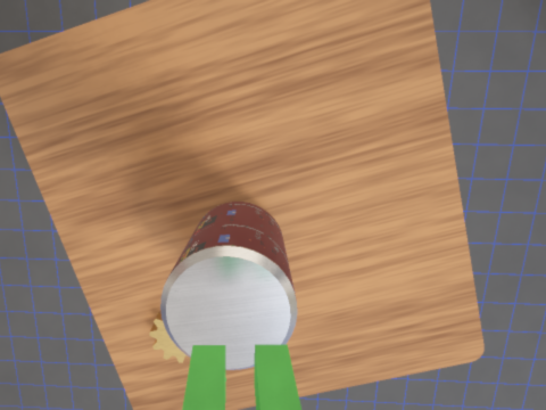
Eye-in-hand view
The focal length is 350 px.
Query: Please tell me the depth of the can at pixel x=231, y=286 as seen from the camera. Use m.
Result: 0.180 m
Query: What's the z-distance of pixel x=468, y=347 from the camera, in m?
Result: 0.322 m
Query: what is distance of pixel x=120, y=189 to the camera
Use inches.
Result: 10.8 in
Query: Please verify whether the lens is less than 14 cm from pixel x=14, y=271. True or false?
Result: false
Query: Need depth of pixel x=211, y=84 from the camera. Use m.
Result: 0.260 m
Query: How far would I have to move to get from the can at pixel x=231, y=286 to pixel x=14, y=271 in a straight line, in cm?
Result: 23.3 cm
